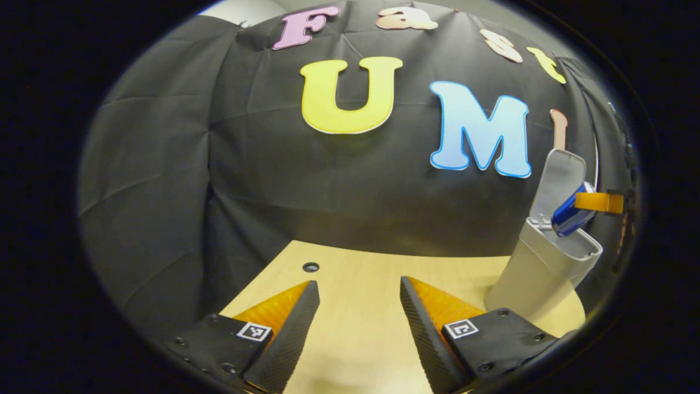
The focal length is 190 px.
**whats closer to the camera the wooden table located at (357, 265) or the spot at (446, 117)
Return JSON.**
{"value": "spot at (446, 117)"}

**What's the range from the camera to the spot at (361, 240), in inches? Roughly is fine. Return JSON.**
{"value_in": 26}

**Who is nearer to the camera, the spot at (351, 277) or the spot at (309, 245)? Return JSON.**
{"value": "spot at (351, 277)"}

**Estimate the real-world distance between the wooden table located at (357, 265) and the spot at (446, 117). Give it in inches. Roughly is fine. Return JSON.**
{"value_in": 24}

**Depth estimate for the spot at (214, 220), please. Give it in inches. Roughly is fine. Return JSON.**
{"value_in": 30}

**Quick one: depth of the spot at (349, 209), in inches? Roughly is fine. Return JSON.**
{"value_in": 25}

